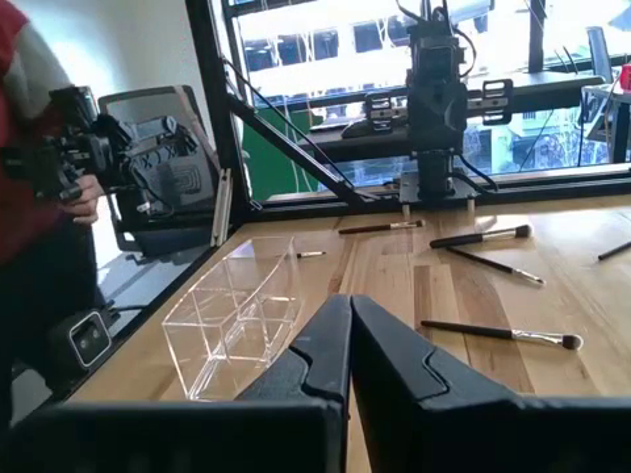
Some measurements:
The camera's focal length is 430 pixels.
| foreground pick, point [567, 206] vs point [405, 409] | point [405, 409] |
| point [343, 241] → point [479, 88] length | 28.5 cm |
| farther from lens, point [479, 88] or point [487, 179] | point [487, 179] |
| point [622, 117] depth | 227.9 cm |
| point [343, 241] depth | 66.9 cm |
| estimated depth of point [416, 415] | 6.0 cm |
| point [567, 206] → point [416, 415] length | 71.0 cm |
